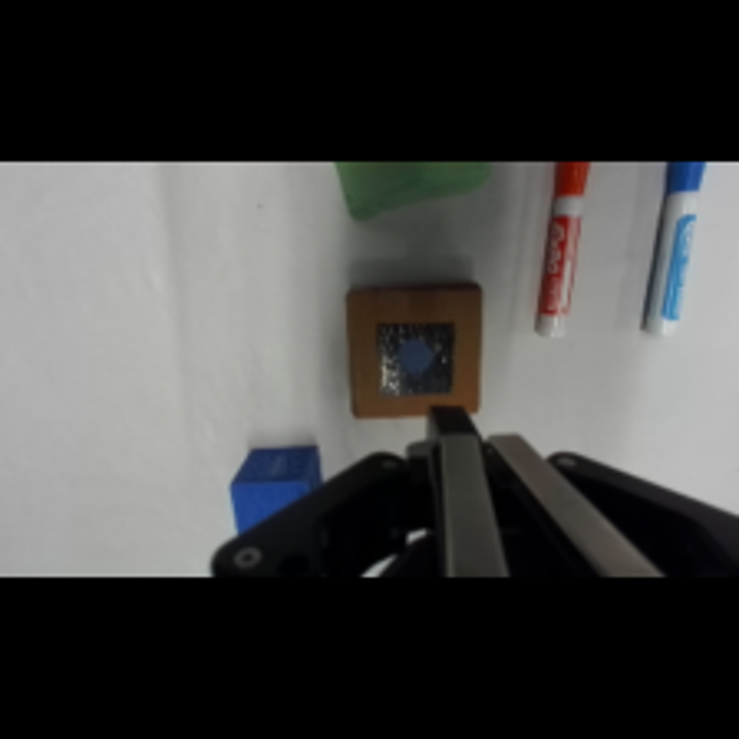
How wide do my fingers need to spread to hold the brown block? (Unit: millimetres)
89 millimeters
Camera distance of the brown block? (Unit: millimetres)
276 millimeters
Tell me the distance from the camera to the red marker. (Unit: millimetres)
285 millimeters
